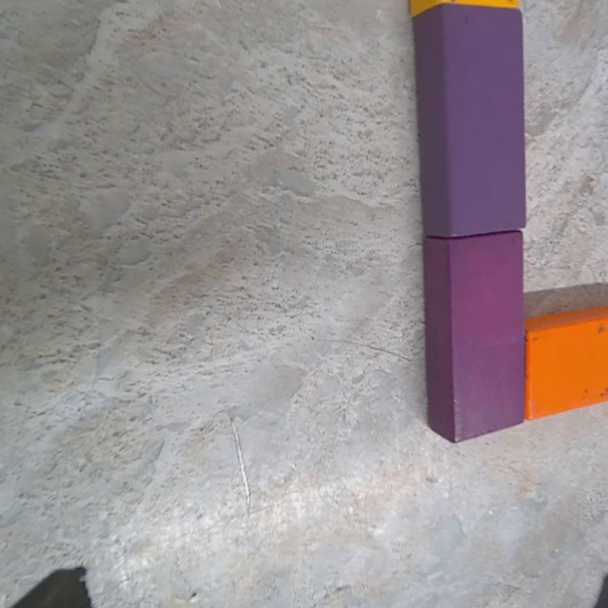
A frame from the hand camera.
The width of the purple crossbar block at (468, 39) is 0.031m.
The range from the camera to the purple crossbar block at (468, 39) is 0.156m.
